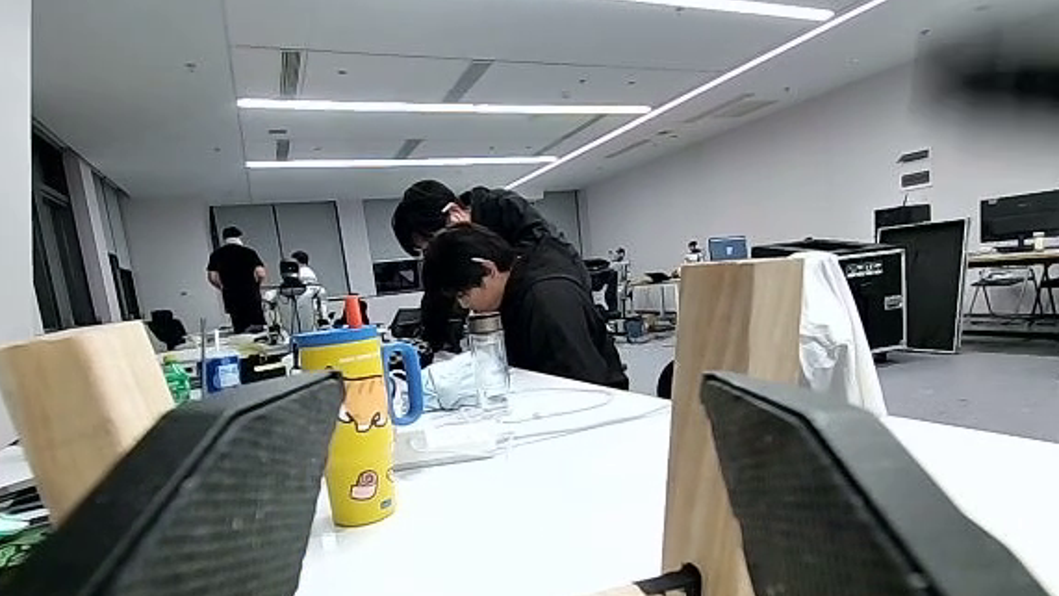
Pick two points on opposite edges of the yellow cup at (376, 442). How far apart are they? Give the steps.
True size ~ 20.3 cm
Edge pixels: (351, 330), (392, 511)
Apparent size = sqrt((392 - 351)**2 + (511 - 330)**2) = 186 px
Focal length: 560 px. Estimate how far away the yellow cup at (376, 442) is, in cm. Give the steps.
Depth = focal length * true size / apparent size = 560 * 20.3 / 186 = 61.1 cm
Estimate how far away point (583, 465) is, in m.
0.688
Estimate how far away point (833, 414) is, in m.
0.070
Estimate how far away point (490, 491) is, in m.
0.642
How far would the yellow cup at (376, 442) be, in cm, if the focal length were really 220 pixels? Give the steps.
Depth = focal length * true size / apparent size = 220 * 20.3 / 186 = 24.0 cm
